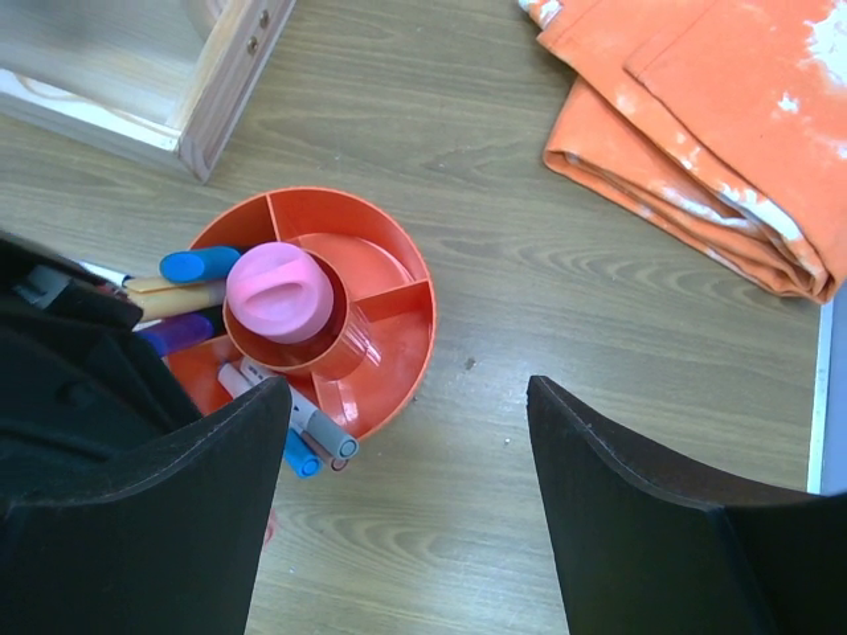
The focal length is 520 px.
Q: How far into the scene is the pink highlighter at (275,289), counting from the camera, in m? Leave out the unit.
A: 0.217
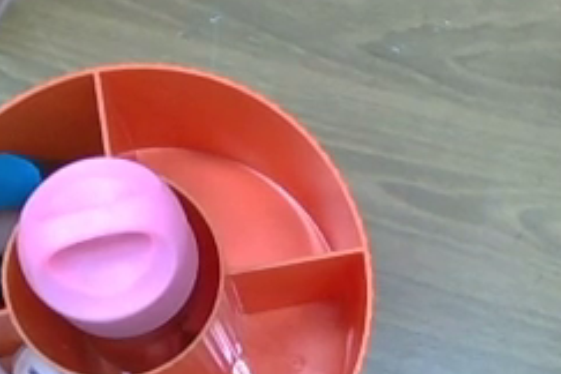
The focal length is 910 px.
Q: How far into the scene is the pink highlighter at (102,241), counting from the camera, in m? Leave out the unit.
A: 0.213
